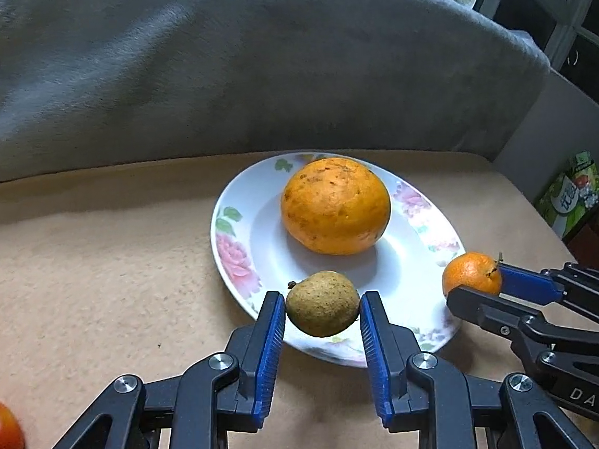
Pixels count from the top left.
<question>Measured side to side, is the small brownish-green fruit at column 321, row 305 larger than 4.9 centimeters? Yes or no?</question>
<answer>no</answer>
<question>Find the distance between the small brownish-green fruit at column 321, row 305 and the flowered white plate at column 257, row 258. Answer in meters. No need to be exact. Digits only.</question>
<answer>0.09</answer>
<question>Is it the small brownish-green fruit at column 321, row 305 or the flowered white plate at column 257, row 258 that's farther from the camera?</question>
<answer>flowered white plate</answer>
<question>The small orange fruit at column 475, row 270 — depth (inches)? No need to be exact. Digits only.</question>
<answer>6</answer>
